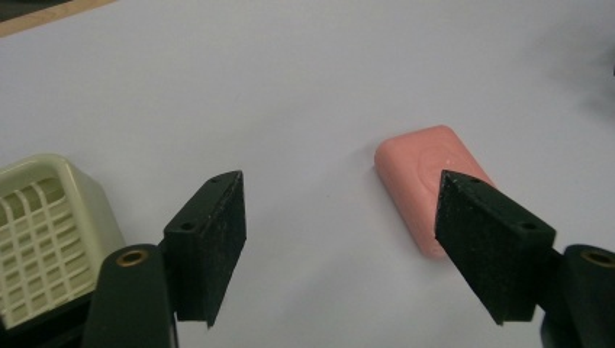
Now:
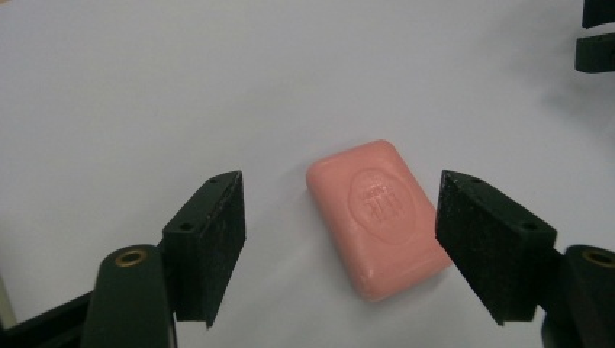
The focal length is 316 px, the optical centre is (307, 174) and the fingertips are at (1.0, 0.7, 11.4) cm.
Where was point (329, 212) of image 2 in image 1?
[400, 180]
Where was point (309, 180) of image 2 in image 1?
[379, 156]
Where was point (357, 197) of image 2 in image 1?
[425, 168]
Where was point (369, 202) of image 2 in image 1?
[435, 173]
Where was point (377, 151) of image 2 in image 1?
[440, 133]
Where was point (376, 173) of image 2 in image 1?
[440, 150]
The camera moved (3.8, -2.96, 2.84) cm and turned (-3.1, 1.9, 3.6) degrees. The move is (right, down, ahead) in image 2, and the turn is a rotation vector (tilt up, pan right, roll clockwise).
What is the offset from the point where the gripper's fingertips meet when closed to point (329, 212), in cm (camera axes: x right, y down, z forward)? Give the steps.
Match in image 1: (400, 180)
Lens distortion: small
Without the rotation = (400, 180) rotated by (3.1, -1.9, -3.6) degrees = (388, 157)
Parallax in x = 388 - 329 = 59 px
Pixels from centre = 388 - 307 = 81 px
Depth = (focal length * move right - pixels from centre * move ahead) / parallax = (316 * 3.8 - 81 * 2.84) / 59 = (1200.8 - 230.04) / 59 = 970.76 / 59 = 16.5 cm
Right of the camera = (x - centre x) * depth / focal length = (329 - 307) * 16.5 / 316 = 1.1 cm
Down from the camera = (y - centre y) * depth / focal length = (212 - 174) * 16.5 / 316 = 2.0 cm
Offset = (right, down, depth) - fingertips = (1.1, 2.0, 16.5) - (1.0, 0.7, 11.4) = (0.1, 1.3, 5.1) cm
Would closing now pinch that exact spot? no
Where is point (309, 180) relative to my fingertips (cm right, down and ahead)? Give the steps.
Match in image 1: (379, 156)
Lens distortion: small
Without the rotation = (379, 156) rotated by (3.1, -1.9, -3.6) degrees = (367, 135)
Parallax in x = 367 - 309 = 58 px
Pixels from centre = 367 - 307 = 60 px
Depth = (focal length * move right - pixels from centre * move ahead) / parallax = (316 * 3.8 - 60 * 2.84) / 58 = (1200.8 - 170.4) / 58 = 1030.4 / 58 = 17.8 cm
Right of the camera = (x - centre x) * depth / focal length = (309 - 307) * 17.8 / 316 = 0.1 cm
Down from the camera = (y - centre y) * depth / focal length = (180 - 174) * 17.8 / 316 = 0.3 cm
Offset = (right, down, depth) - fingertips = (0.1, 0.3, 17.8) - (1.0, 0.7, 11.4) = (-0.9, -0.4, 6.4) cm
Would closing now pinch that exact spot? no
